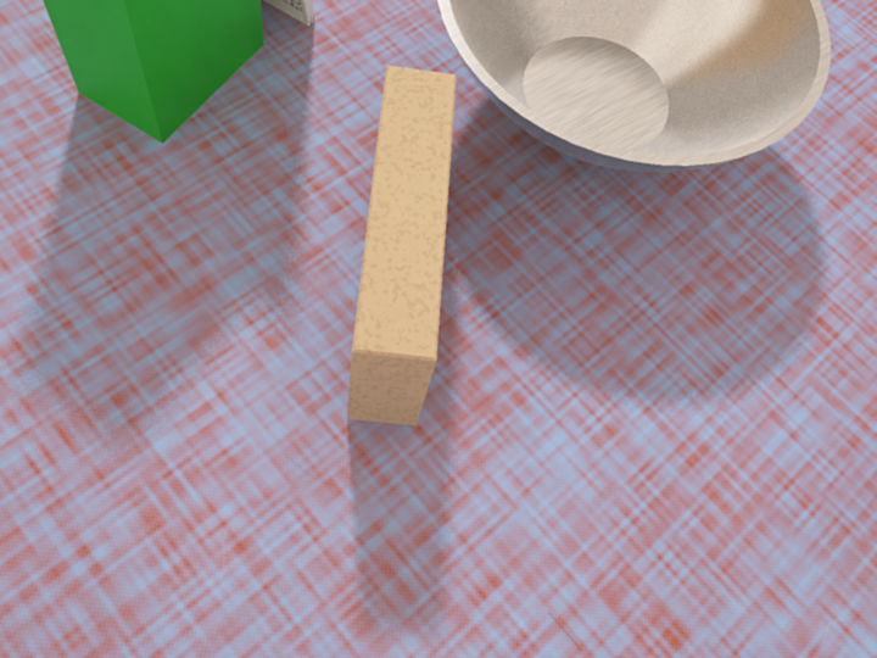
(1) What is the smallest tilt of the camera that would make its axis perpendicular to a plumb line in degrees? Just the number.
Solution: 63
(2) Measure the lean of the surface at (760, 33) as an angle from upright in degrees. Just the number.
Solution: 37
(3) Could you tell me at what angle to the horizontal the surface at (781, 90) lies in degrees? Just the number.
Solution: 57
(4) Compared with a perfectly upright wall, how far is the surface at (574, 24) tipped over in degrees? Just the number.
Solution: 44
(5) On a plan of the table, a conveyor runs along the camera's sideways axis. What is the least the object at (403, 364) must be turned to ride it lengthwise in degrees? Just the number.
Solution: 86
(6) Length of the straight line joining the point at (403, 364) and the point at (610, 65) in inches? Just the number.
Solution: 7.9
